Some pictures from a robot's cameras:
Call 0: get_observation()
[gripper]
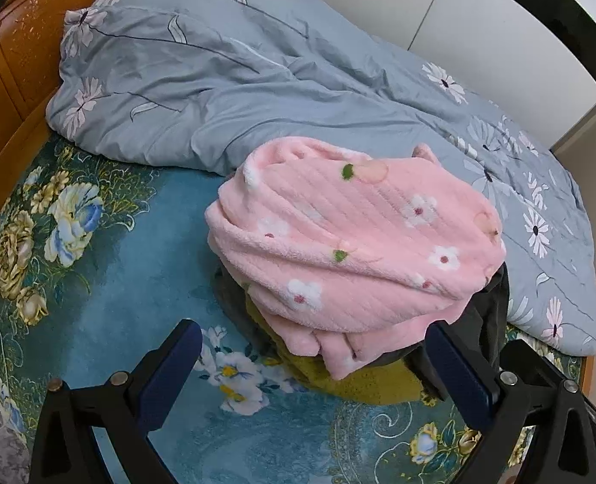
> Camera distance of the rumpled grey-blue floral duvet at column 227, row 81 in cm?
49.3cm
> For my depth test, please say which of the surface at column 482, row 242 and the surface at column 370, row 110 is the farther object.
The surface at column 370, row 110
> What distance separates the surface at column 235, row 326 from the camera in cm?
39.9cm
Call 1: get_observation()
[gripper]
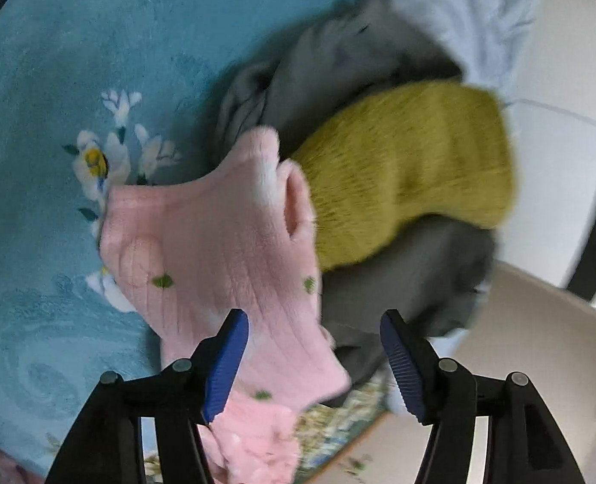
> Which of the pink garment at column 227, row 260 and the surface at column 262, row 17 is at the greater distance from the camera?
The surface at column 262, row 17
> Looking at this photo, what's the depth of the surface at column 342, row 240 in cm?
19.9cm
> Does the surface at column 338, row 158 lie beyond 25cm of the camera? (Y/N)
N
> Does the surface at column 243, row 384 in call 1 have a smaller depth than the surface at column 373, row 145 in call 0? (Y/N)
Y
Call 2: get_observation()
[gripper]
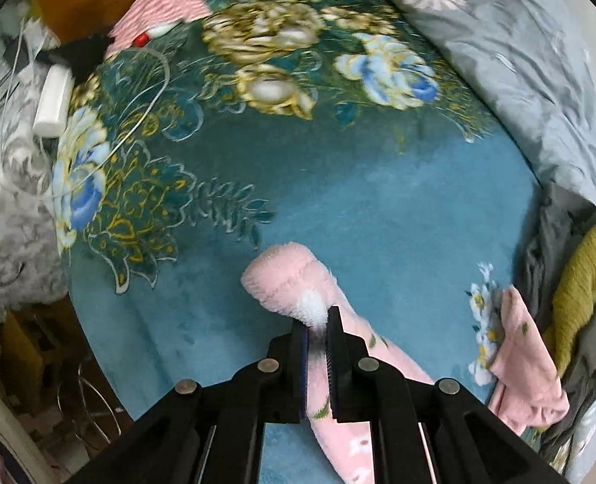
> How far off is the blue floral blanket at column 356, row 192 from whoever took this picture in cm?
33.3cm
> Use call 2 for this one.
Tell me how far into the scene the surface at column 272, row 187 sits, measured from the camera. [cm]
31.7cm
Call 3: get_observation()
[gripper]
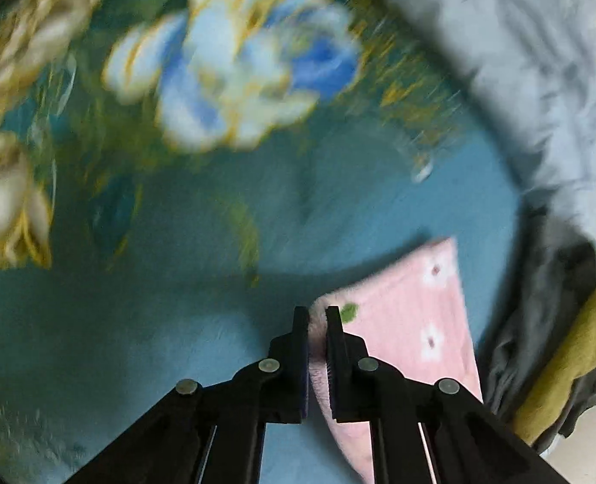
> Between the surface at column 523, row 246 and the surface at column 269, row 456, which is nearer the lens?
The surface at column 269, row 456
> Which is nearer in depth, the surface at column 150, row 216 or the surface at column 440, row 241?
The surface at column 150, row 216
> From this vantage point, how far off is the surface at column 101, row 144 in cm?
13.4cm
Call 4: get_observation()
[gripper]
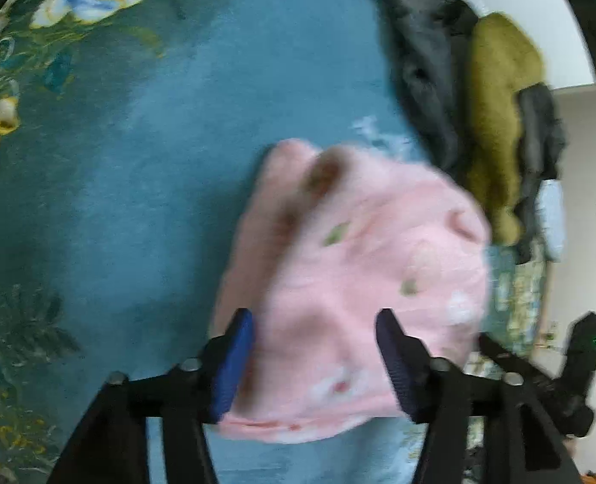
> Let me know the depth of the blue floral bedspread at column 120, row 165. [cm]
15.0cm
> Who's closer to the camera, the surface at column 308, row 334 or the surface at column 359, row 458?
The surface at column 308, row 334
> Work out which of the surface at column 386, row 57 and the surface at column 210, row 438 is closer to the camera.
The surface at column 210, row 438
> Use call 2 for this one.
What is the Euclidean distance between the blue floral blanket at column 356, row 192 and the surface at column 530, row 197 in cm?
36.6cm
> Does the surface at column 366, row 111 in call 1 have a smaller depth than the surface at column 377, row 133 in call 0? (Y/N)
Y
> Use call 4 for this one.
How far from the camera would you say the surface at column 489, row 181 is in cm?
27.6cm
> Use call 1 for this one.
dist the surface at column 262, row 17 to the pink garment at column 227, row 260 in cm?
22.7cm
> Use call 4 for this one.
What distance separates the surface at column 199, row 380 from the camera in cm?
6.8cm
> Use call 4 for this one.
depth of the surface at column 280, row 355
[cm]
13.4cm
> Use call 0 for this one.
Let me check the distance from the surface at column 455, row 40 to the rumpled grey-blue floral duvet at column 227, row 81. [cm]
117.7cm
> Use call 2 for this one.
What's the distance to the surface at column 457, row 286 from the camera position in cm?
31.1cm
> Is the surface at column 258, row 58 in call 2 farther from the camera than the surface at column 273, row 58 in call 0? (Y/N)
N
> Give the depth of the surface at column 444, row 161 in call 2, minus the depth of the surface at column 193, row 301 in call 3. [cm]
20.8cm
